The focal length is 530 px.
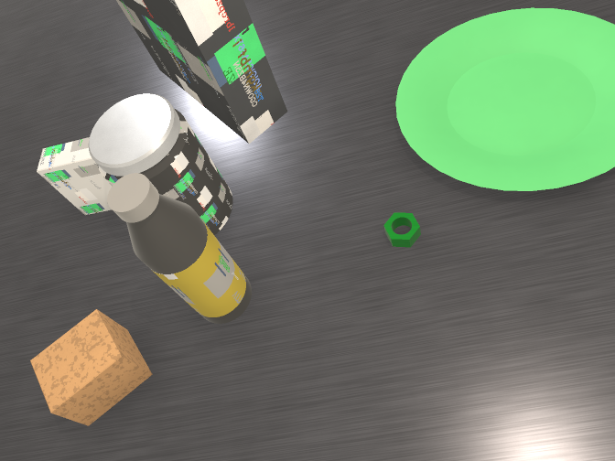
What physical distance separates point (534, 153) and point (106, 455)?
17.13 inches

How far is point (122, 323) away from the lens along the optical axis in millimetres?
482

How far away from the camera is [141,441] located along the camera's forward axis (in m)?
0.420

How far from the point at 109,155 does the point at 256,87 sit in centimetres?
17.2

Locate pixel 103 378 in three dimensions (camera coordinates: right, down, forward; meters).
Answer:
(-0.160, 0.116, 0.409)

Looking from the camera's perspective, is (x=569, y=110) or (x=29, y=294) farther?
(x=29, y=294)

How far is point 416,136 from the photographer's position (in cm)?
48.8

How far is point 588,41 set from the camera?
500 mm

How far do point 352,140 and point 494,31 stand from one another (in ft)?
0.577

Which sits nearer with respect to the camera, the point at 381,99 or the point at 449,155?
the point at 449,155

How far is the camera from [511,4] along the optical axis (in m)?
0.565

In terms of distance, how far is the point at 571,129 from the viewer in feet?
1.531

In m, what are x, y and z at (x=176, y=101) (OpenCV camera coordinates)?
(-0.156, -0.152, 0.620)

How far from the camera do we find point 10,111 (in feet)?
2.285

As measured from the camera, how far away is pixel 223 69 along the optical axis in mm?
477

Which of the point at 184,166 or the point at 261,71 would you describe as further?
the point at 261,71

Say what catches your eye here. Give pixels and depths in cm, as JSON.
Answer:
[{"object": "plate", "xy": [530, 99], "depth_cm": 49.3}, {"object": "box", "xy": [90, 369], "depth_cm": 40.5}, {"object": "jar", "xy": [160, 155], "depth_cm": 40.7}, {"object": "bottle", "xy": [180, 250], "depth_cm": 35.9}]

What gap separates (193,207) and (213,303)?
0.090 m
